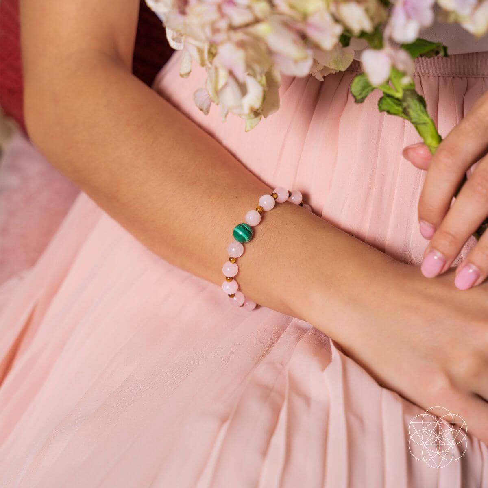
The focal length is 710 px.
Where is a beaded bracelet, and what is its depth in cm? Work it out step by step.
Location: (246, 236)
Edges: (226, 293), (279, 186)
Apparent span = sqrt((279 - 226)**2 + (293 - 186)**2) = 119 px
Real span ~ 6.2 cm
Distance from the camera = focal length * real span / apparent span = 710 * 6.2 / 119 = 37.0 cm
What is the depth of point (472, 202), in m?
0.292
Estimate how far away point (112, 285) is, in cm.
42.7
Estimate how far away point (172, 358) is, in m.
0.357
